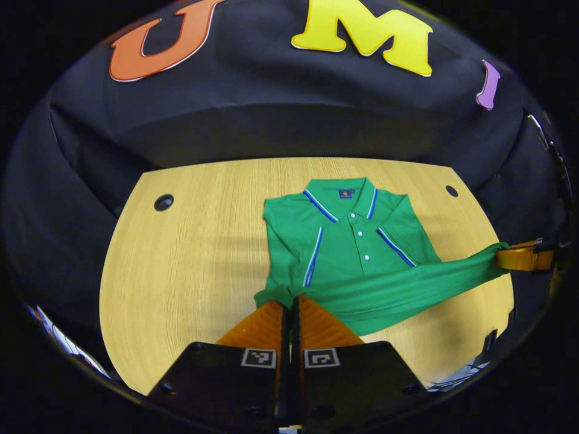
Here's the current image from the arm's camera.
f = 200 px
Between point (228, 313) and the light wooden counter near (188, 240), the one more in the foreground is point (228, 313).
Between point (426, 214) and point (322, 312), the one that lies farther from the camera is point (426, 214).
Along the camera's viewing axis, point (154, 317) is 22.4 centimetres out.
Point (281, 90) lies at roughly 31.8 centimetres from the camera.
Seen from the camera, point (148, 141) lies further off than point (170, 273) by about 7.1 centimetres.
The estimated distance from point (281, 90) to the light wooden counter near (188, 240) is 39.1 centimetres.
